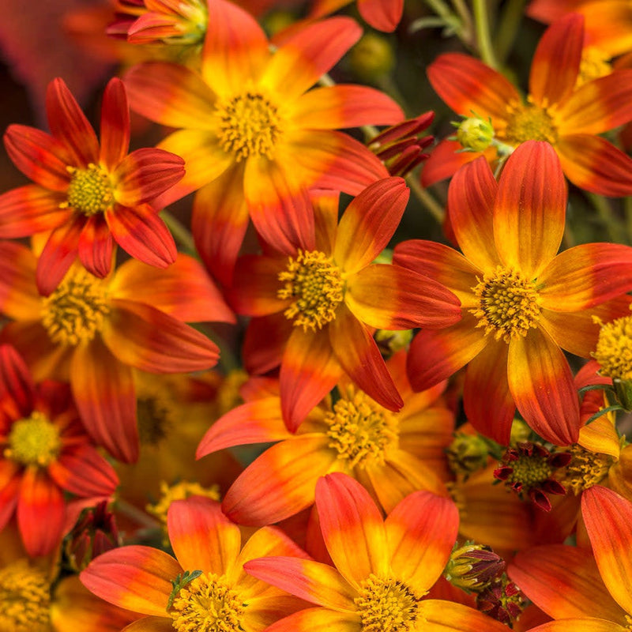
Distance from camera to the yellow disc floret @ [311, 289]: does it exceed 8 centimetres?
yes
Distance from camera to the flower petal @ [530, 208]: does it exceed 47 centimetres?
no
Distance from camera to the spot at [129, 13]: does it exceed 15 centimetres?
yes
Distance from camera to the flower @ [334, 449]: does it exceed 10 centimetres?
yes
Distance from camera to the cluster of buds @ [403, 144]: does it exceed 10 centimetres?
yes
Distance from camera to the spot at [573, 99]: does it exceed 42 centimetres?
no
